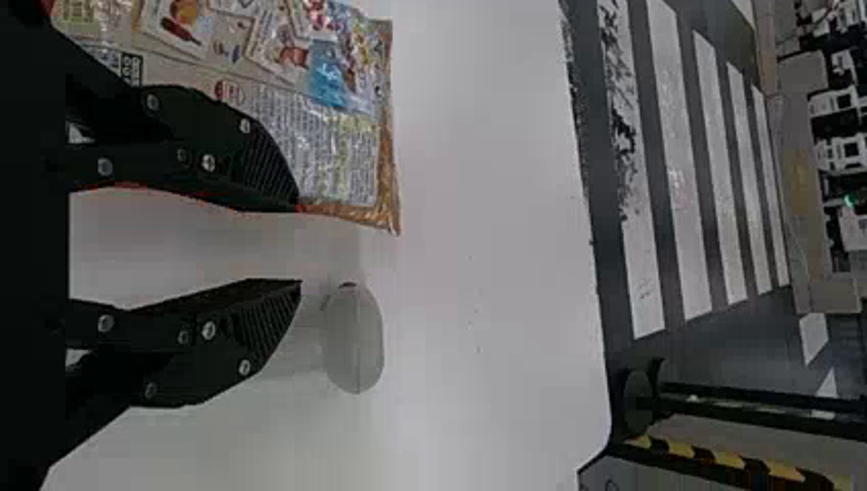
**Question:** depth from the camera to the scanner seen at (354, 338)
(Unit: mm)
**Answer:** about 254 mm

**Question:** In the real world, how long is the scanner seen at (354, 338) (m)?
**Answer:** about 0.065 m

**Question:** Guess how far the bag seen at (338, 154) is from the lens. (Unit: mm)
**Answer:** about 289 mm

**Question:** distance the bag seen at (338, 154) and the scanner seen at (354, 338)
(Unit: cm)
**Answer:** about 11.9 cm

